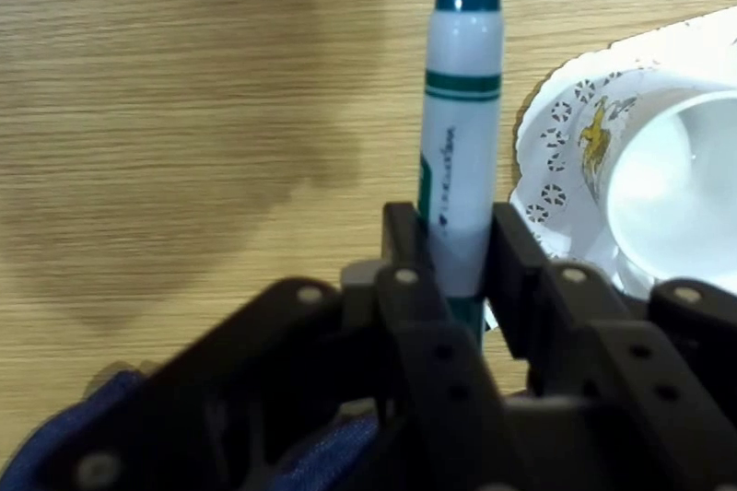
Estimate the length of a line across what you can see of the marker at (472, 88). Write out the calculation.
Physical size ≈ 1.6 cm
Opposite edges: (424, 86), (499, 90)
Size in pixels = √((499 − 424)² + (90 − 86)²) = 75 px
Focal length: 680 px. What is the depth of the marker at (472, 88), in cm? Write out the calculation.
Distance = focal length × physical size / size in pixels = 680 × 1.6 / 75 = 14.5 cm
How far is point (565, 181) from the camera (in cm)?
40.8
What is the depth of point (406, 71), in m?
0.384
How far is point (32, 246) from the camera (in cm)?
43.8
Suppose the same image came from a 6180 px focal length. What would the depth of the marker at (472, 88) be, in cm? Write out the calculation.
Distance = focal length × physical size / size in pixels = 6180 × 1.6 / 75 = 131.8 cm
